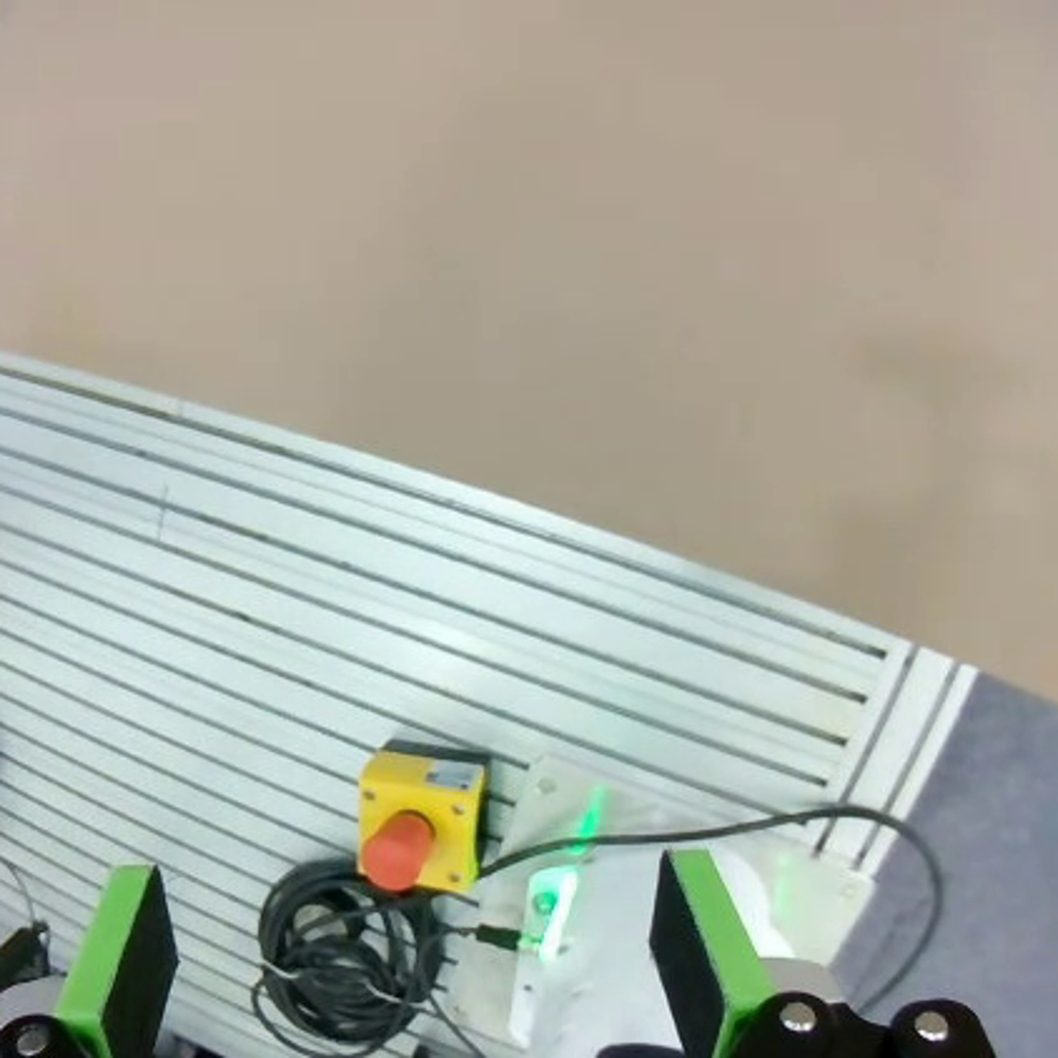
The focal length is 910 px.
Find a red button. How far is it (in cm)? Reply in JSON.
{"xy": [394, 853], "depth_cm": 52.0}
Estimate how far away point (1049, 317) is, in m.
0.288
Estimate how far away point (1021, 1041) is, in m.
1.282
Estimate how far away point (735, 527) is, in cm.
36.3
